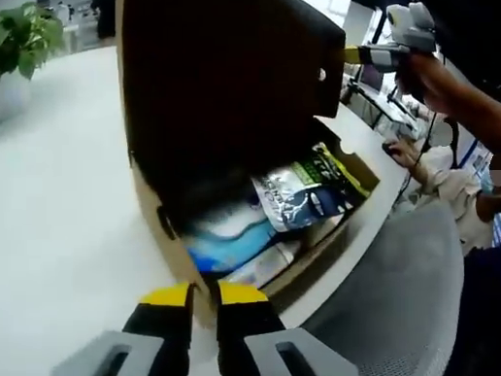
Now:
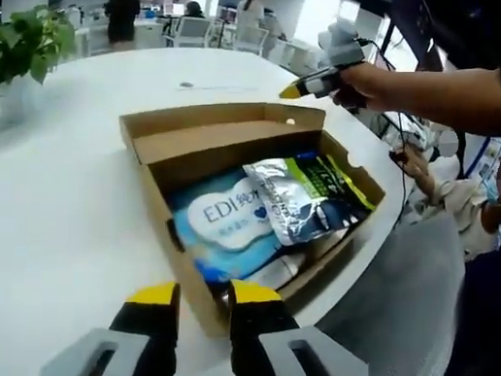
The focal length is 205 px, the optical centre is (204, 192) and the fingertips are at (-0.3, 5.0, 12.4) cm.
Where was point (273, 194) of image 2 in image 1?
[265, 181]
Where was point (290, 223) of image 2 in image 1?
[284, 210]
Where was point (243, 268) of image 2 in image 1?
[237, 256]
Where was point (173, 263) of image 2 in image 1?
[166, 253]
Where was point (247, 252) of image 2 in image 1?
[240, 239]
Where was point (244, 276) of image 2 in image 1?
[238, 265]
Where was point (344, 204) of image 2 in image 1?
[338, 190]
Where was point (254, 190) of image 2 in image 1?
[247, 178]
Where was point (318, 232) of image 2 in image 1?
[313, 218]
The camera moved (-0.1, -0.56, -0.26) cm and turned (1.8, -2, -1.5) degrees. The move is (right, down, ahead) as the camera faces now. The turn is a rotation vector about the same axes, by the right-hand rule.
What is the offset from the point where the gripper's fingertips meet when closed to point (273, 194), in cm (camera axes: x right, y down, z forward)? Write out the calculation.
Same point in image 1: (265, 181)
Lens distortion: small
Corrected for the turn = (265, 181) rotated by (-1.8, 2, 1.5) degrees = (273, 189)
Disparity in y = 189 - 194 = -5 px, too small to triangulate
Depth ≈ 21.8 cm
Right of the camera ≈ 7.6 cm
Down from the camera ≈ 0.3 cm
Offset = (right, down, depth) - fingertips = (7.6, 0.3, 21.8) - (-0.3, 5.0, 12.4) = (7.9, -4.7, 9.4) cm
If I closed now, would that point be between the fingertips? no
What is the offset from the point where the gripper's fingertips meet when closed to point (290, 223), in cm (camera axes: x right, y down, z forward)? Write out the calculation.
Same point in image 1: (284, 210)
Lens distortion: small
Corrected for the turn = (284, 210) rotated by (-1.8, 2, 1.5) degrees = (292, 219)
Disparity in y = 219 - 223 = -4 px, too small to triangulate
Depth ≈ 19.3 cm
Right of the camera ≈ 8.7 cm
Down from the camera ≈ 3.2 cm
Offset = (right, down, depth) - fingertips = (8.7, 3.2, 19.3) - (-0.3, 5.0, 12.4) = (9.0, -1.8, 6.9) cm
If I closed now, would that point be between the fingertips? no
